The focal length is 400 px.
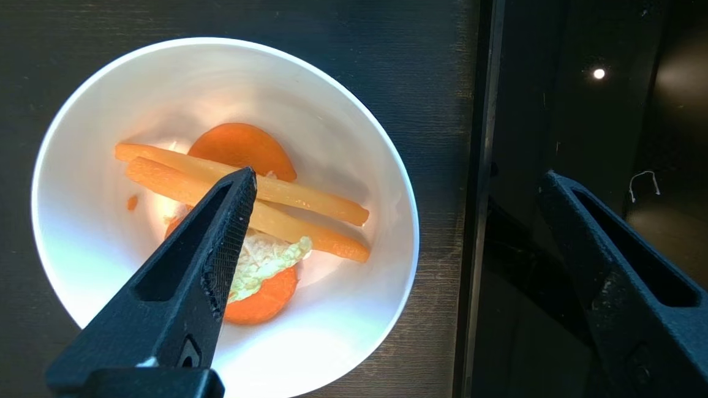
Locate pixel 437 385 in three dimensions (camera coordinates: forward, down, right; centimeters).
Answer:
(18.6, 8.9, 4.0)

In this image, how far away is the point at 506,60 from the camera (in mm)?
149

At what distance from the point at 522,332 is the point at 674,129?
0.109 metres

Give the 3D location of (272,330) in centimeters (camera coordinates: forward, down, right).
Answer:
(15.9, 5.3, -3.3)

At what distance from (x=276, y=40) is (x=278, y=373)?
12.2 cm

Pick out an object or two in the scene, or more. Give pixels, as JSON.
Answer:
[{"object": "white dish", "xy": [335, 294]}]

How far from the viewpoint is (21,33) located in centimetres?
15.0

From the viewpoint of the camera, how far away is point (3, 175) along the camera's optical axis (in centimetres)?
16.6

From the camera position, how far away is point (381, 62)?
14.8 cm

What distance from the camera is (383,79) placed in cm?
15.0

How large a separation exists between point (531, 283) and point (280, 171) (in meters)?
0.121

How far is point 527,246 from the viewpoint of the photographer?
16.8 cm

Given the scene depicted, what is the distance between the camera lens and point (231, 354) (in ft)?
0.503

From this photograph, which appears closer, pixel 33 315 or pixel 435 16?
pixel 435 16

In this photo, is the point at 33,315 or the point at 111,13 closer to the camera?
the point at 111,13

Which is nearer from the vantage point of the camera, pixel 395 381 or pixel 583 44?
pixel 583 44

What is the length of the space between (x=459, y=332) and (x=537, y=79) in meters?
0.115

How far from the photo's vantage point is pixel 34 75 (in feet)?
0.505
